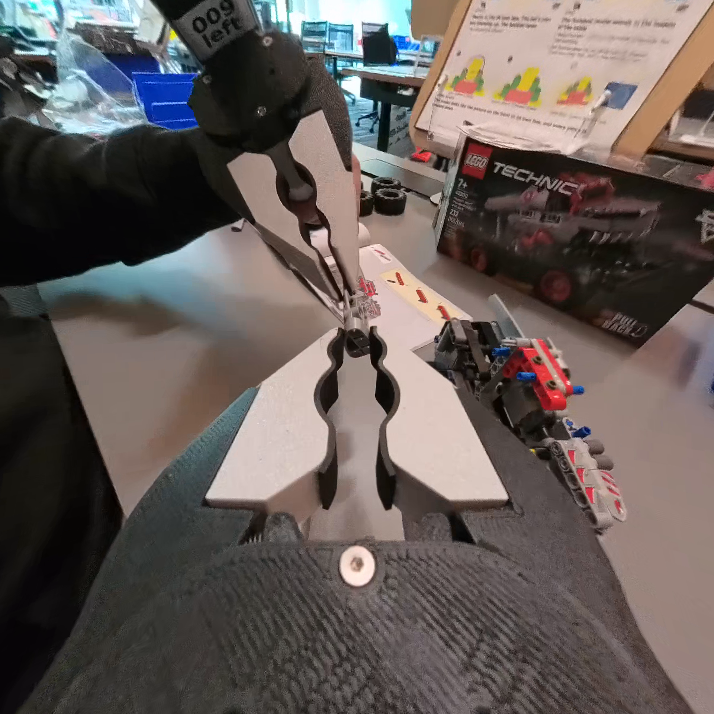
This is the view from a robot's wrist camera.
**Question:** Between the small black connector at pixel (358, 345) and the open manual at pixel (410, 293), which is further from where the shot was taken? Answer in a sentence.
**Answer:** Between the open manual at pixel (410, 293) and the small black connector at pixel (358, 345), the object deeper in the scene is the open manual.

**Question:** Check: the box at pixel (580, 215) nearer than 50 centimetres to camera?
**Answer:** Yes

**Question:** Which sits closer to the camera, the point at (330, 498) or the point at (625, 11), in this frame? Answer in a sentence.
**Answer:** From the camera's viewpoint, the closer of the point at (330, 498) and the point at (625, 11) is the point at (330, 498).

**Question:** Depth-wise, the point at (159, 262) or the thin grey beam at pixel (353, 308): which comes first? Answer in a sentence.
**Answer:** Depth-wise, of the point at (159, 262) and the thin grey beam at pixel (353, 308), the nearer is the thin grey beam at pixel (353, 308).

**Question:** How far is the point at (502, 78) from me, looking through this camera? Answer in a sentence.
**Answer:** From the viewpoint of this photo, the point at (502, 78) is 41.5 centimetres away.

